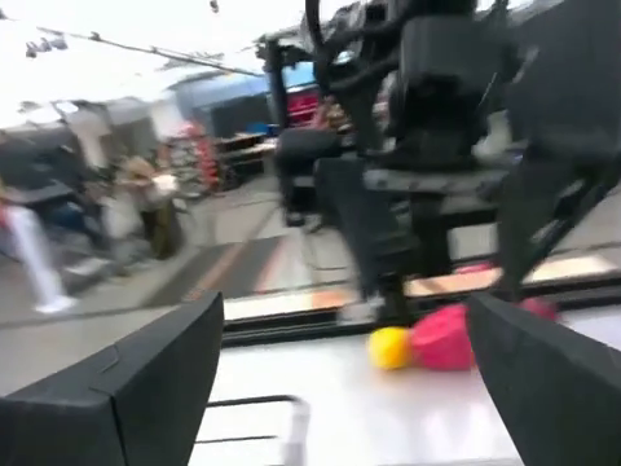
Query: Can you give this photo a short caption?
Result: Robot arm over a white table in a workspace
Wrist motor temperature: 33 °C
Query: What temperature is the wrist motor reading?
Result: The wrist motor is reading 33 °C.
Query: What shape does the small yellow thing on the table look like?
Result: Roughly round
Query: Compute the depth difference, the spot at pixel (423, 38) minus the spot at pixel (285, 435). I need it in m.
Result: -0.26 metres
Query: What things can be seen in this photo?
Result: There are dark gripper fingers, a black robot arm, a white tabletop, a yellow object and a pinkish-red object, with a blurry room behind.
